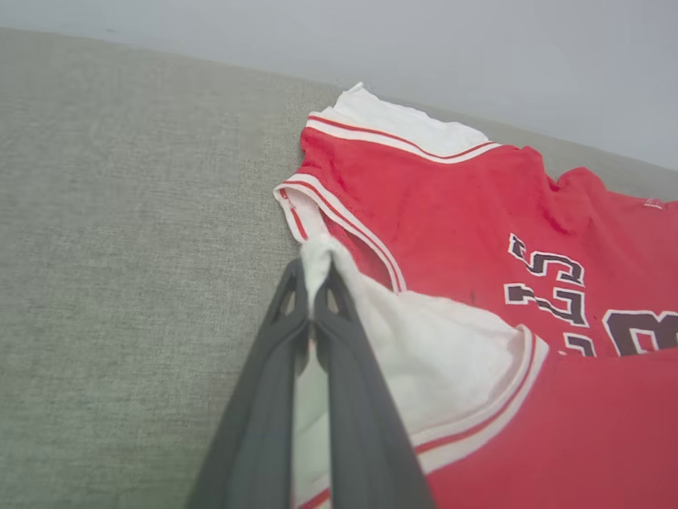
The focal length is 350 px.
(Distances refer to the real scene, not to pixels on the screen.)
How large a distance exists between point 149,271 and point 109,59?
22.0cm

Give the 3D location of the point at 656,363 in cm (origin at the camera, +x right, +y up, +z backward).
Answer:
(18.8, -6.5, -20.6)

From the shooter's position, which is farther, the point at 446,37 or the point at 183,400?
the point at 446,37

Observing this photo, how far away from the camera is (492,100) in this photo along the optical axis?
536 mm

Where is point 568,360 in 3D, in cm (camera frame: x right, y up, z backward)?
(12.4, -5.7, -19.0)

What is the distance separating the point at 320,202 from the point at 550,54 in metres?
0.488

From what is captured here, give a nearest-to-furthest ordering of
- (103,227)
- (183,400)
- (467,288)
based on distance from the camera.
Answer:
(183,400) → (103,227) → (467,288)

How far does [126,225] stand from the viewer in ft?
0.570

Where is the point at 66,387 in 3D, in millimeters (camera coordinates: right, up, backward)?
(-104, -51, -128)

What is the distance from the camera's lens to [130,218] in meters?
0.176

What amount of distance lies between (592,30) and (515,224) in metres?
0.413

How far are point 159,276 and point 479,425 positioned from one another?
0.511ft

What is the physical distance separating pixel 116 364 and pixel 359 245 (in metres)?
0.129

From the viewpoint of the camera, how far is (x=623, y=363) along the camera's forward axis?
0.201 metres

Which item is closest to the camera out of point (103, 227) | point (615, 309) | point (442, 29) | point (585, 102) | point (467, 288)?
point (103, 227)

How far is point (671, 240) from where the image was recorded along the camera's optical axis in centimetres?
29.2

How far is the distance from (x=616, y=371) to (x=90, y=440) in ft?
0.836

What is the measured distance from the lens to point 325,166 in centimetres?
22.8

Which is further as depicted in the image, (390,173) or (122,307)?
(390,173)

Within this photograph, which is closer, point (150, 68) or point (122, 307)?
point (122, 307)

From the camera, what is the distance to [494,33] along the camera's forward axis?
0.456 m

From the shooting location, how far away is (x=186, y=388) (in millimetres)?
139

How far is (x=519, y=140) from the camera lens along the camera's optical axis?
36.1 cm
